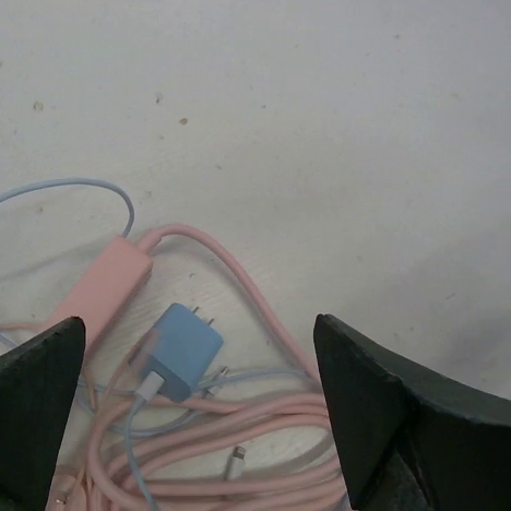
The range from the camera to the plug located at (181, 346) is 25cm.
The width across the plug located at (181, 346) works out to 4cm.
